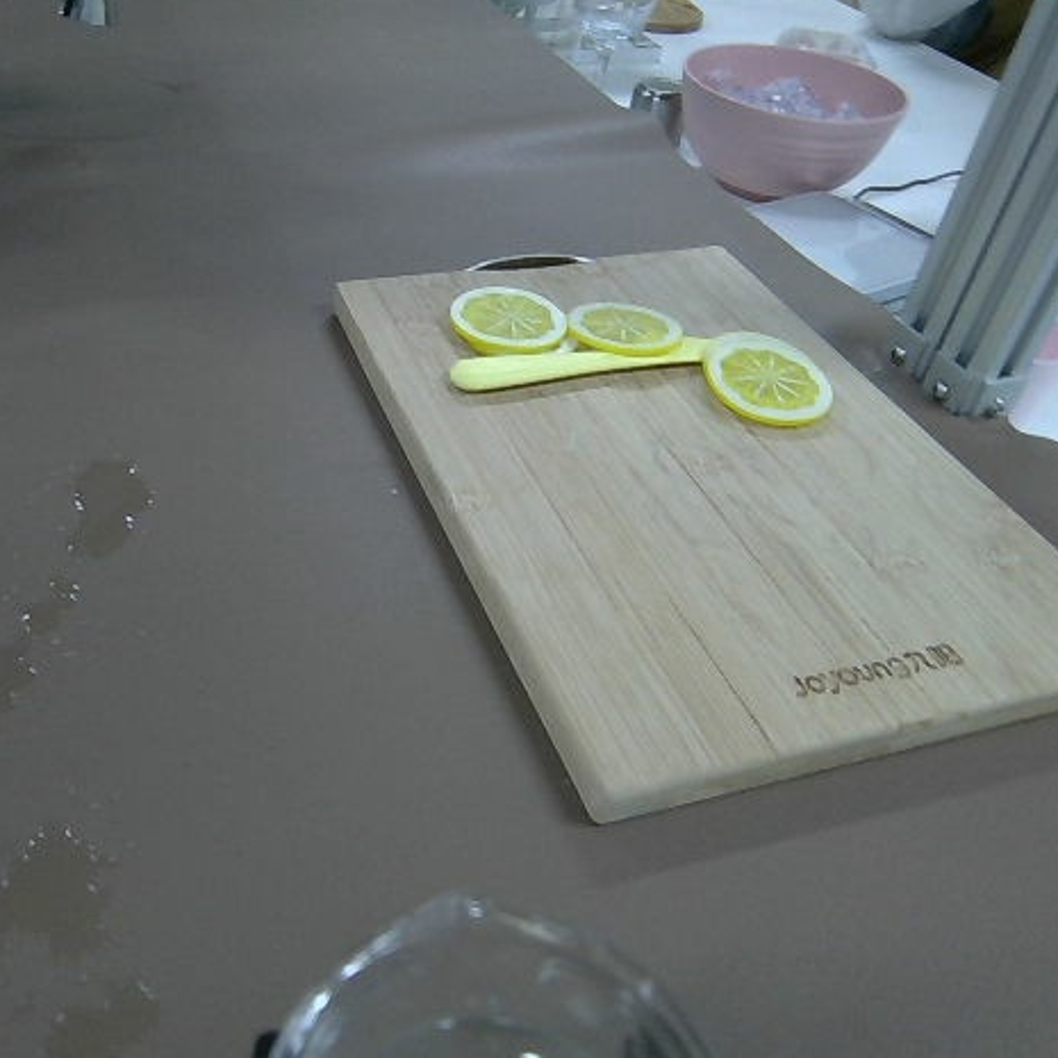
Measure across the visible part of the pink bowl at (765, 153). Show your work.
Real span: about 17.2 cm
Opposite edges: (685, 121), (897, 121)
Span in pixels = 897 - 685 = 212 px
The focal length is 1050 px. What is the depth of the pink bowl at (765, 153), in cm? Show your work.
Distance from the camera = focal length * real span / span in pixels = 1050 * 17.2 / 212 = 85.2 cm
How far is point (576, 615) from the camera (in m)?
0.39
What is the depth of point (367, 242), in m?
0.63
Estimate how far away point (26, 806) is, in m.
0.33
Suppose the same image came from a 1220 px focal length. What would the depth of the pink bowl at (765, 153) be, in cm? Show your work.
Distance from the camera = focal length * real span / span in pixels = 1220 * 17.2 / 212 = 99.0 cm
